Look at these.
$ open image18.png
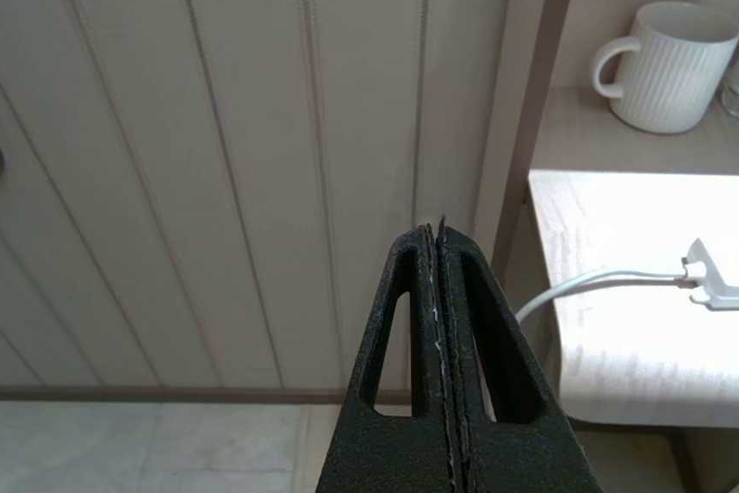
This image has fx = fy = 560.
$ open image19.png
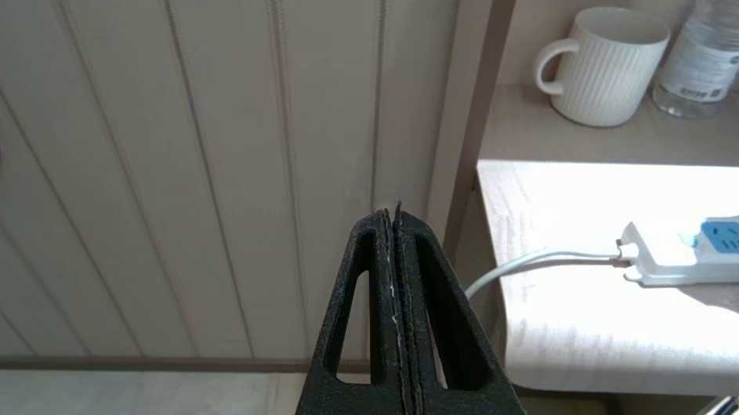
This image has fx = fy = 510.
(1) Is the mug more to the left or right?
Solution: right
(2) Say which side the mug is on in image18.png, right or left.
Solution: right
